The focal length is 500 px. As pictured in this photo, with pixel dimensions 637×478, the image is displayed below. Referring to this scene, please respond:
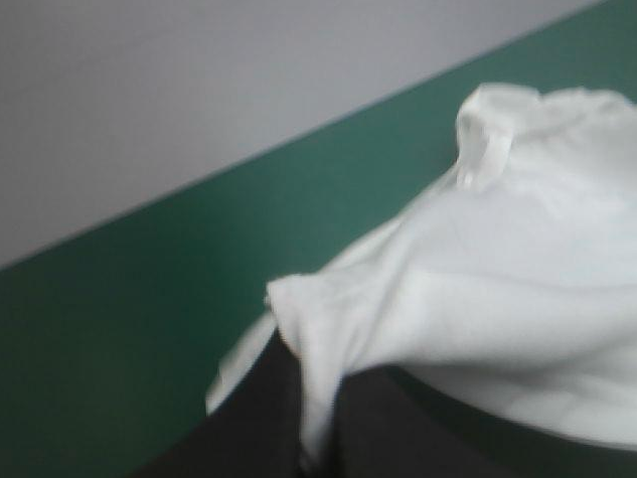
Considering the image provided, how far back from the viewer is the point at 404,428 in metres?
0.072

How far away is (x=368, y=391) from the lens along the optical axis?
0.082 m

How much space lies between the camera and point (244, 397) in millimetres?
81

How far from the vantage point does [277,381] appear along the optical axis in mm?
85

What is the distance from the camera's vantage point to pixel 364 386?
3.30 inches

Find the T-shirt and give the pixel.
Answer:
(478, 300)

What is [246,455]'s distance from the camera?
0.065m

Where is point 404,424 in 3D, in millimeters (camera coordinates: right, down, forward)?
(12, 27, 73)

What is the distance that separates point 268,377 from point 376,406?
0.064ft

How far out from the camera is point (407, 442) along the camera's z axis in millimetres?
68

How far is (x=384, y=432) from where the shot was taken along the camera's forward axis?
7.1 cm

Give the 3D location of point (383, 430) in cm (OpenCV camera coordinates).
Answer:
(0.9, 2.7, 7.2)
